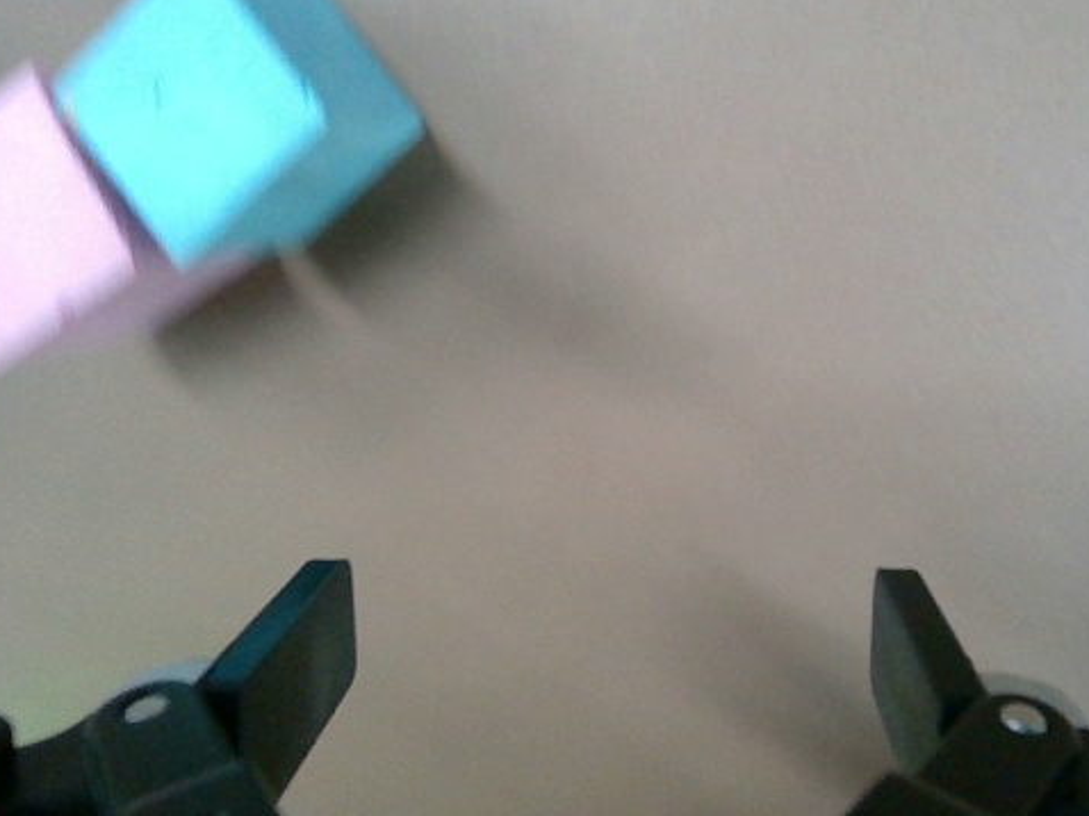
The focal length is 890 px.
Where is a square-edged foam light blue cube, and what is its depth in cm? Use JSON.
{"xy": [231, 99], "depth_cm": 22.8}
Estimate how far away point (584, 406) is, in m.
0.29
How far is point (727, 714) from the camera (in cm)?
29.2
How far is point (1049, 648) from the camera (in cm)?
27.0
